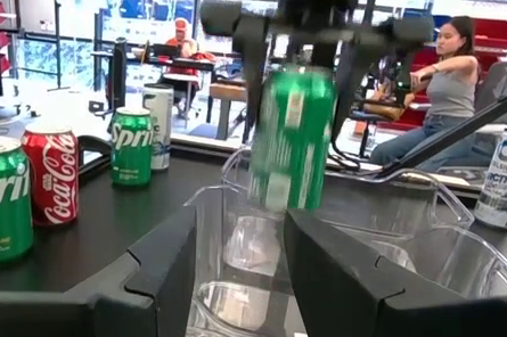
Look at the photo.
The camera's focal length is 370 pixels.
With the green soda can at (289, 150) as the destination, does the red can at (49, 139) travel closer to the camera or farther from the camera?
Closer

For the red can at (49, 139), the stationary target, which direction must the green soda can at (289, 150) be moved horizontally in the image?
Left

